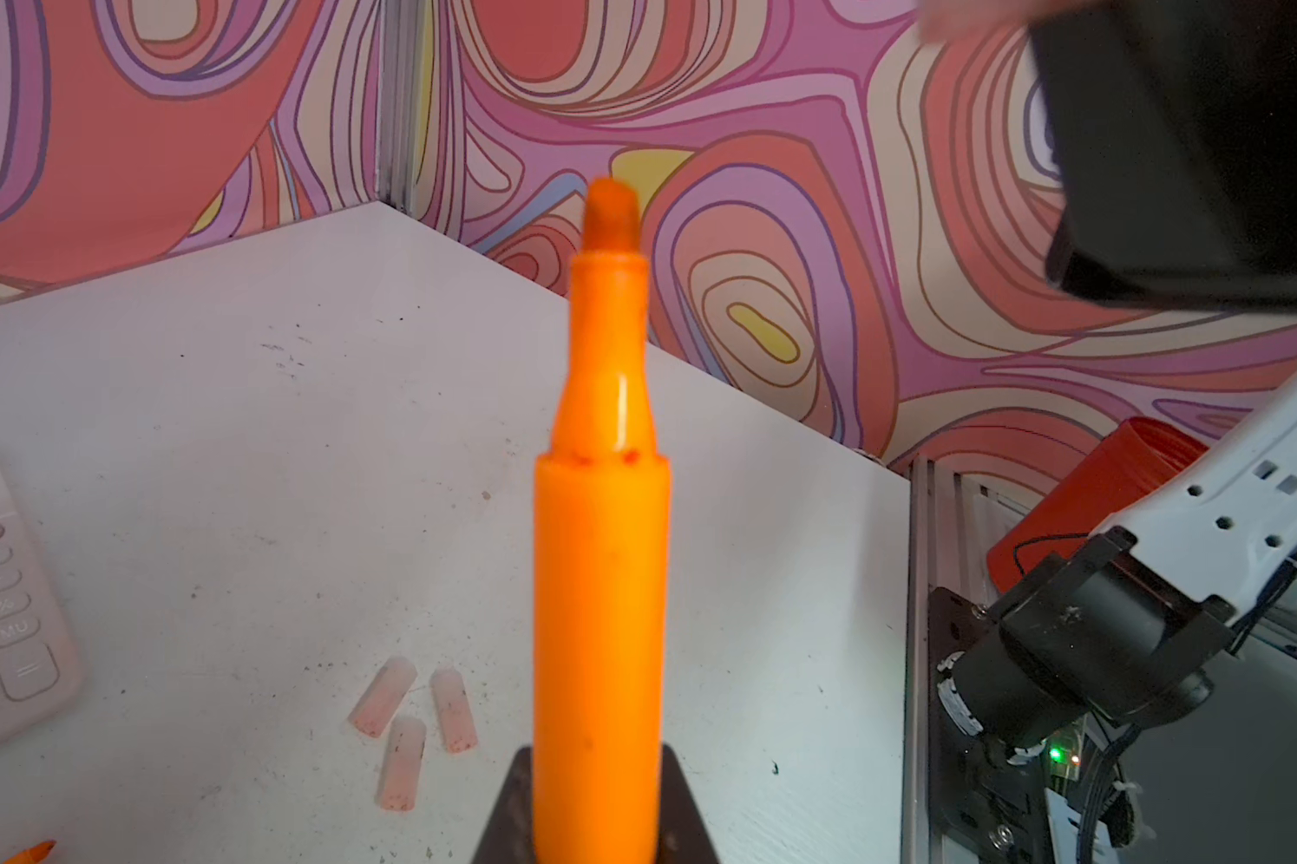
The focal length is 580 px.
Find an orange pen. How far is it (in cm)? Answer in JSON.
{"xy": [601, 475], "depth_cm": 5.7}
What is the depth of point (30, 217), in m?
0.464
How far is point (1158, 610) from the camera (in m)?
0.297
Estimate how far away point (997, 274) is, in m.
0.545
